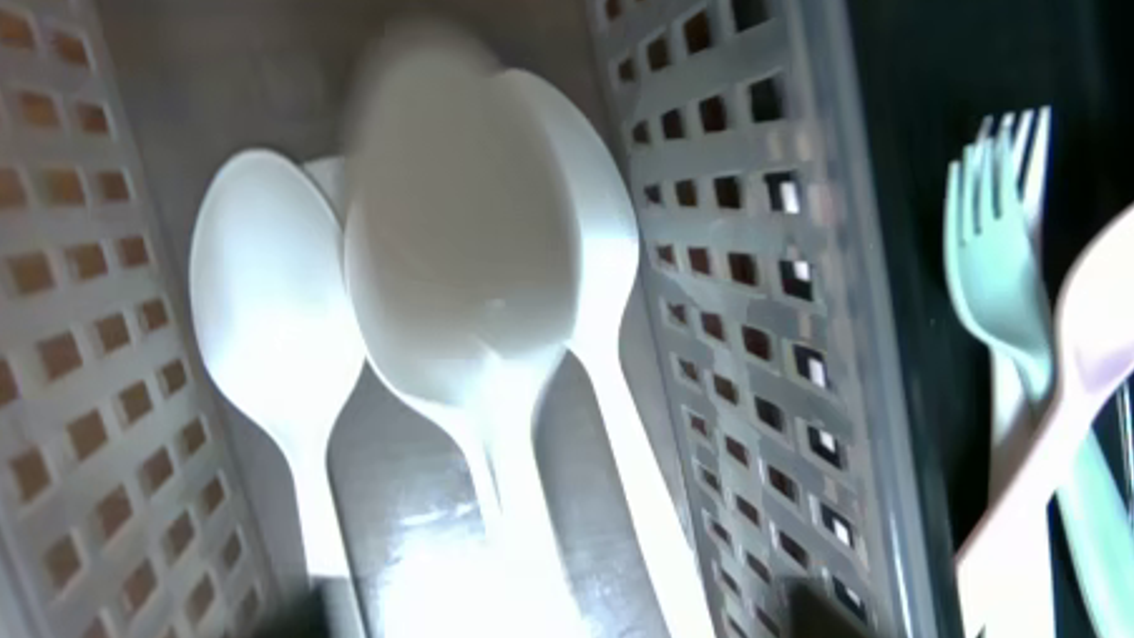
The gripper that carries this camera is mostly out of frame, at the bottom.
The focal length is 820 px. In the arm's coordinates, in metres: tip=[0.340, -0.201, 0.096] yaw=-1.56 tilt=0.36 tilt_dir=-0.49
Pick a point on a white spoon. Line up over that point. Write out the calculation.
White spoon: at (604, 214)
Going straight down, the gripper lands at: (469, 410)
Error right in the image ≈ 0.033 m
Error up in the image ≈ 0.047 m
Image right, in the arm's axes = (cos(yaw), sin(yaw)) = (cos(-1.56), sin(-1.56)) = (0.011, -1.000)
Image up, in the arm's axes = (-sin(yaw), cos(yaw)) = (1.000, 0.011)
Move = error right * image right + error up * image up = 0.033 * (0.011, -1.000) + 0.047 * (1.000, 0.011) = (0.047, -0.032) m
New position = tip + move = (0.340, -0.201) + (0.047, -0.032) = (0.387, -0.233) m
Length of the move = sqrt(0.047^2 + (-0.032)^2) = 0.057 m
Lined up to begin with (within 0.02 m)? 0.057 >= 0.02, so no
